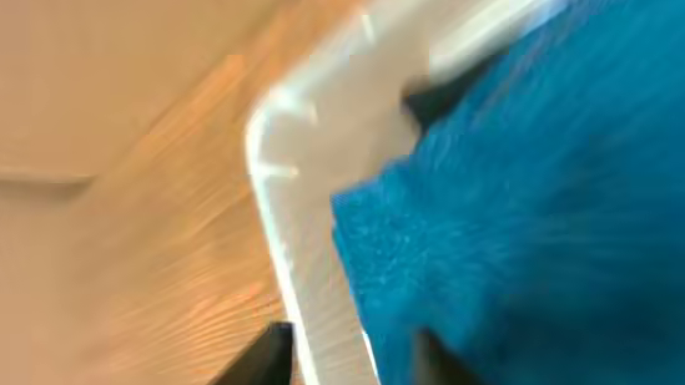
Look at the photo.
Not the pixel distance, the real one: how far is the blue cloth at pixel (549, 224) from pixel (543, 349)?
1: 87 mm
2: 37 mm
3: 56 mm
2
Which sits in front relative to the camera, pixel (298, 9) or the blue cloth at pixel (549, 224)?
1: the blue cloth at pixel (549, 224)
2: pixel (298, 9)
1
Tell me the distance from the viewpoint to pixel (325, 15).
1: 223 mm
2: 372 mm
2
